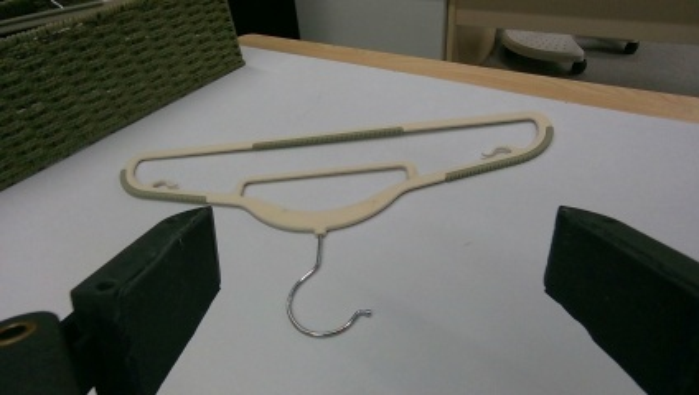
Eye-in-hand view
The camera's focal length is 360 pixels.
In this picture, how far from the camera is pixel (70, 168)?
37.5 centimeters.
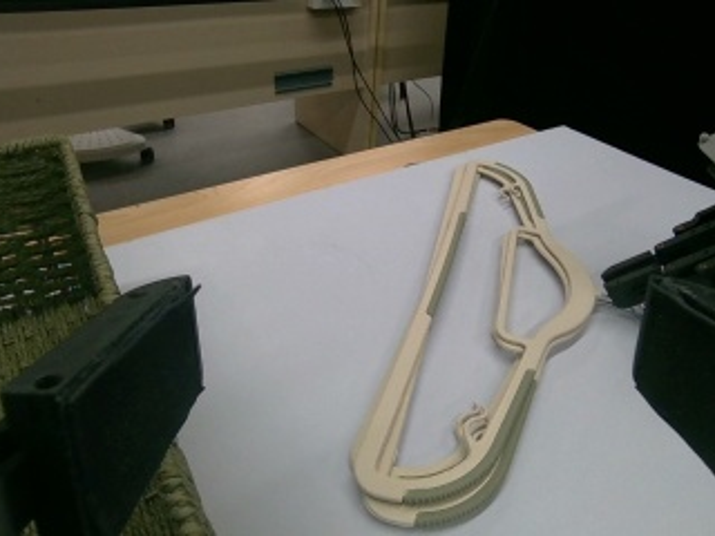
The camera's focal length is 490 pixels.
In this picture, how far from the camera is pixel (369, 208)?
48.2 centimeters.
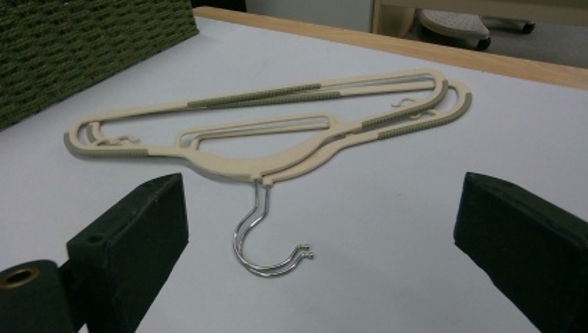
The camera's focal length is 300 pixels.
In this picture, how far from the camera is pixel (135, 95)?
37.8 centimeters.
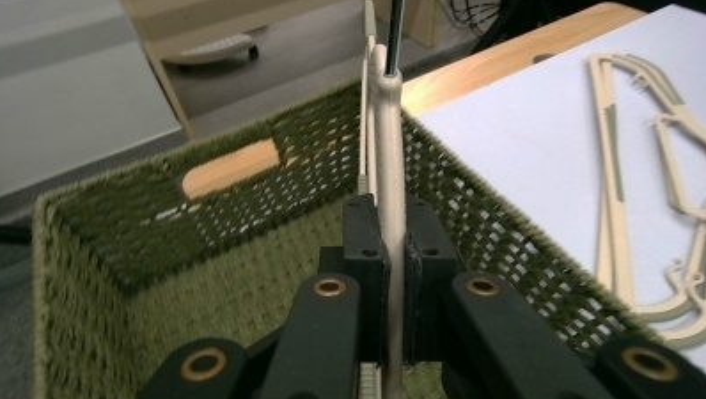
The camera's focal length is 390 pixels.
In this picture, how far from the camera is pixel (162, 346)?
29.5 centimeters.
